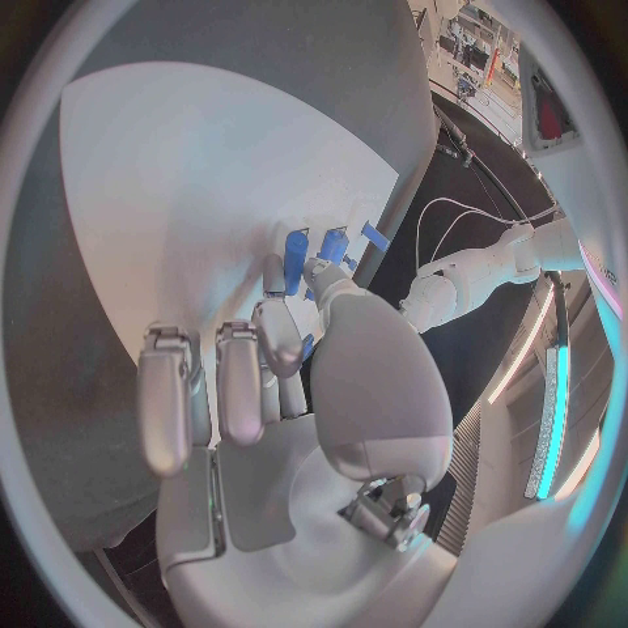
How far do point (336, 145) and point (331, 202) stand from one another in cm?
4.4

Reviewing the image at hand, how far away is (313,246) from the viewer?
14.4cm

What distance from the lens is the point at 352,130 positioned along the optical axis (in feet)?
0.371

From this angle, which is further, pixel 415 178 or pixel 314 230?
pixel 415 178

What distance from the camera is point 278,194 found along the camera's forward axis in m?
0.100

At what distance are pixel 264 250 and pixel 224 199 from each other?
0.154ft

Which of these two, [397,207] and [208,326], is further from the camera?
[397,207]

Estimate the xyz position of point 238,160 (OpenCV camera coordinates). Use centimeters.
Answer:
(-3.3, -5.9, 6.9)

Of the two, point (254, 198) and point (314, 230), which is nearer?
point (254, 198)

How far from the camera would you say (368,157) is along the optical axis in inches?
6.06

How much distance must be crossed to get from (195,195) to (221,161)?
0.056ft

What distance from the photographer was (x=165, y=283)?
7.1 cm

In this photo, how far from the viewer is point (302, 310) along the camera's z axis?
0.820 feet

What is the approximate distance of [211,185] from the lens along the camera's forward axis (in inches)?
2.59

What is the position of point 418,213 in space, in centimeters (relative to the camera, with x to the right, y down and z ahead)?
(45.2, -32.7, 59.5)

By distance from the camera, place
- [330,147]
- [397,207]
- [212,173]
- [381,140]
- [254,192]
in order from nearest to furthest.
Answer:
[212,173] → [254,192] → [330,147] → [381,140] → [397,207]

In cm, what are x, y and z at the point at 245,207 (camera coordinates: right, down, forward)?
(-3.5, -4.7, 8.8)

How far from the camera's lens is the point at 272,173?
0.088 meters

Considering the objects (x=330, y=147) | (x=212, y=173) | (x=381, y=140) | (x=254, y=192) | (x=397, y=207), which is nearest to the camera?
(x=212, y=173)

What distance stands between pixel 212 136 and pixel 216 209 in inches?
1.14

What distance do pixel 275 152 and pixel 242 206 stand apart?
0.030m

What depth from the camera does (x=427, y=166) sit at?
17.76 inches

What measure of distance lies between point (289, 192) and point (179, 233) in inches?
2.82
